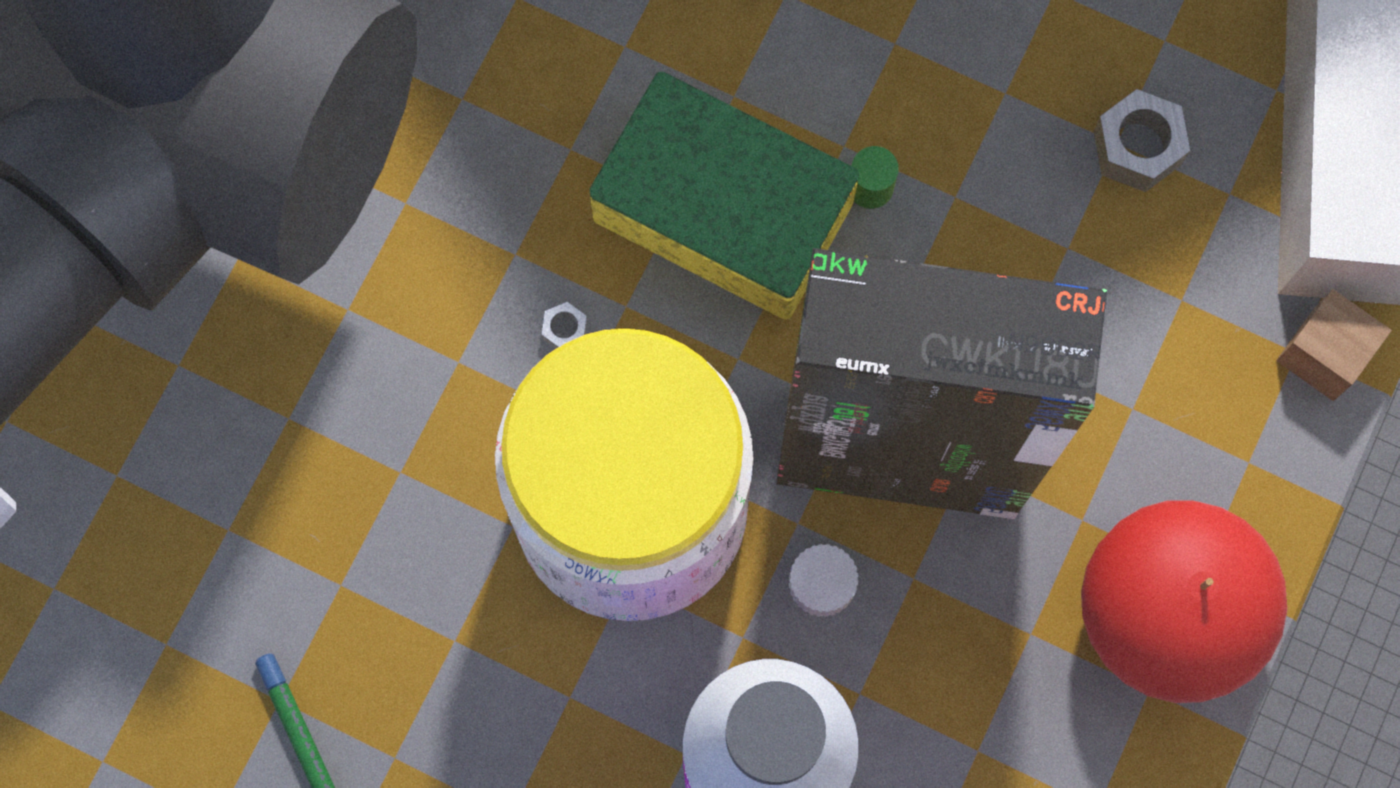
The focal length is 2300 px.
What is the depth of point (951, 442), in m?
0.77
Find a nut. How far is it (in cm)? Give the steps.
Location: (1148, 116)
Endpoints: (1097, 123), (1185, 157)
Size in pixels = √((1185 − 1097)² + (157 − 123)²) = 94 px
True size ≈ 3.6 cm
Distance = focal length × true size ÷ size in pixels = 2300 × 3.6 ÷ 94 = 88.1 cm
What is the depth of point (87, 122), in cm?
74.2
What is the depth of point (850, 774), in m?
0.73
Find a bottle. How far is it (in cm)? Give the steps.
Location: (770, 731)
Endpoints: (686, 724), (854, 724)
Size in pixels = 854 − 686 = 168 px
True size ≈ 5.3 cm
Distance = focal length × true size ÷ size in pixels = 2300 × 5.3 ÷ 168 = 72.6 cm
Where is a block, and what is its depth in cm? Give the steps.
Location: (1333, 345)
Endpoints: (1306, 382), (1360, 308)
Size in pixels = √((1360 − 1306)² + (382 − 308)²) = 92 px
True size ≈ 3.5 cm
Distance = focal length × true size ÷ size in pixels = 2300 × 3.5 ÷ 92 = 87.5 cm
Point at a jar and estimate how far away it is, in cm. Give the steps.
Location: (626, 473)
Endpoints: (495, 460), (749, 488)
Size in pixels = √((749 − 495)² + (488 − 460)²) = 256 px
True size ≈ 8.7 cm
Distance = focal length × true size ÷ size in pixels = 2300 × 8.7 ÷ 256 = 78.2 cm
